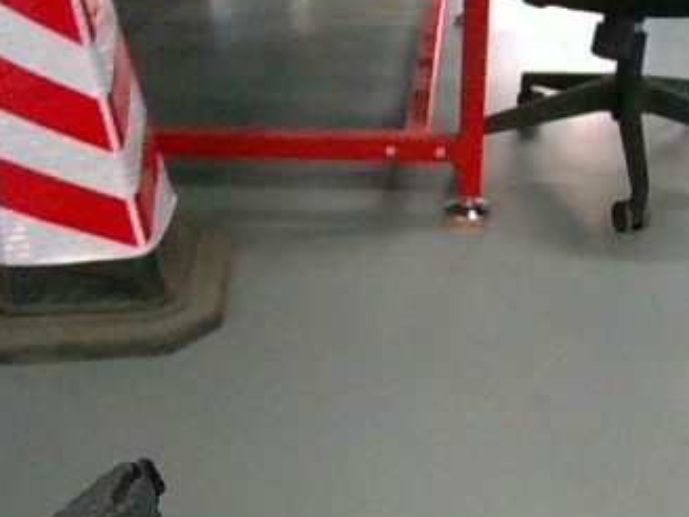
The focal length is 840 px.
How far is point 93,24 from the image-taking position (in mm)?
1068

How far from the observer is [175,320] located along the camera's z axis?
1.150 m

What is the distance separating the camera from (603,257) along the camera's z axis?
4.271 feet

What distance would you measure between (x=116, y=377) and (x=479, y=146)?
26.28 inches

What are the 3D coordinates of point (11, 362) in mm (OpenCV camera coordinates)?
(-430, 137, 1126)

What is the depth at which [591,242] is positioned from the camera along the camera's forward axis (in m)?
1.346

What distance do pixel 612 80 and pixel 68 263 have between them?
100.8 centimetres

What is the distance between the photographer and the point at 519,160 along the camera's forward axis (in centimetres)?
165.9

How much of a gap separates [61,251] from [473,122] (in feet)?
2.114

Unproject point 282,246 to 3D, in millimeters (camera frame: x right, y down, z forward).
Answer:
(-98, -17, 1379)

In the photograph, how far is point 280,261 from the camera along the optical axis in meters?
1.336

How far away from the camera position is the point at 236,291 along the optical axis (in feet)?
4.143

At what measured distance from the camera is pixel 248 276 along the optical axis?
1300 millimetres

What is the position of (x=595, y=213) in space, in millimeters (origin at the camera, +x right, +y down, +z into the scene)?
(437, -78, 1439)

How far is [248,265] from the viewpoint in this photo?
4.352 feet
